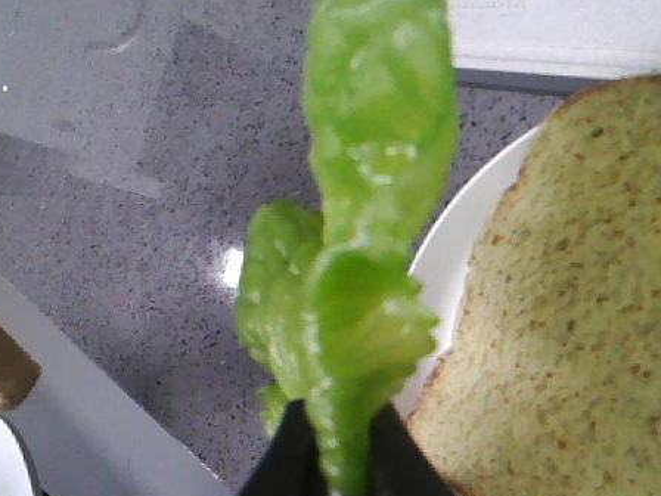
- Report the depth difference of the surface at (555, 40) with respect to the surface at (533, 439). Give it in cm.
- 4.7 centimeters
